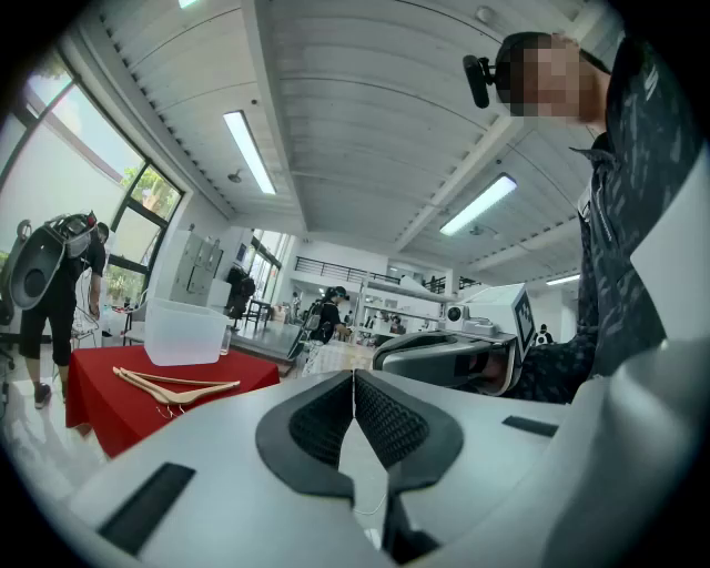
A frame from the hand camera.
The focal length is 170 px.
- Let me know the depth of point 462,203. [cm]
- approximately 199.2 centimetres
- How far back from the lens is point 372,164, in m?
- approximately 1.788 metres
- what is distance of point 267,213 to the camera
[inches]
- approximately 129.9 inches
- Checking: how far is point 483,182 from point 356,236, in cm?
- approximately 249.9 centimetres
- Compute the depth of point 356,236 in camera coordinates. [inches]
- approximately 138.8 inches
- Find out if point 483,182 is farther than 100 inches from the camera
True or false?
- false
